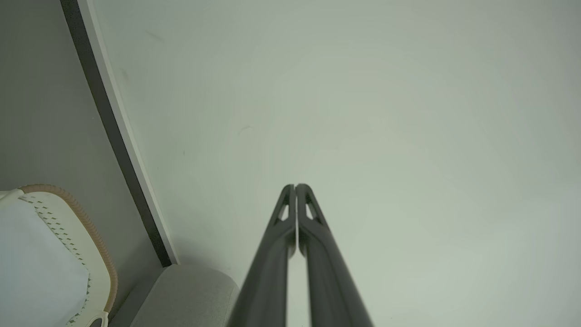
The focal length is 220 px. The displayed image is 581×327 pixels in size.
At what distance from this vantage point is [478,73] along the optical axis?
48.4cm

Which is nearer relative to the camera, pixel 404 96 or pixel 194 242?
pixel 404 96

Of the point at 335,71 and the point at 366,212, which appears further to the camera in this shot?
the point at 366,212

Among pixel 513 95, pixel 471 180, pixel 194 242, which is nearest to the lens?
pixel 513 95

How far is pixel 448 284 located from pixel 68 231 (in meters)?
1.174

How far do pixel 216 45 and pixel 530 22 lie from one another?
26.37 inches

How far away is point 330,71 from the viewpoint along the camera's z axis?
495 mm

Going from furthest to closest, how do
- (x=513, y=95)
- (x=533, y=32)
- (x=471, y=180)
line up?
(x=471, y=180) → (x=513, y=95) → (x=533, y=32)

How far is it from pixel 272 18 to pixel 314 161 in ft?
1.125

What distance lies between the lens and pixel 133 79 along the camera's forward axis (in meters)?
0.509

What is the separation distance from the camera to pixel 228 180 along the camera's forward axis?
0.641 meters

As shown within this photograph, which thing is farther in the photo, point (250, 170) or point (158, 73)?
point (250, 170)

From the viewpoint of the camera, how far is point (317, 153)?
1.947ft

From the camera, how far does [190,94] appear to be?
1.722 feet

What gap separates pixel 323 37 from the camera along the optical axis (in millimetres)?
462

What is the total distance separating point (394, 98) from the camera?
0.519 m

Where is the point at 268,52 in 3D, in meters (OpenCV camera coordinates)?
(-0.051, -0.263, 0.478)

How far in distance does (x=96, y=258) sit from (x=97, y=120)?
346 mm

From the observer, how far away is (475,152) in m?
0.579

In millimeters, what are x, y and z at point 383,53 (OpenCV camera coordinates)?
(199, -261, 474)

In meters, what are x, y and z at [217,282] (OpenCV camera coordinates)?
(-0.223, 0.331, 0.665)

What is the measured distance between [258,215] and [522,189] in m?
0.799

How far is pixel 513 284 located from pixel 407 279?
1.497 ft
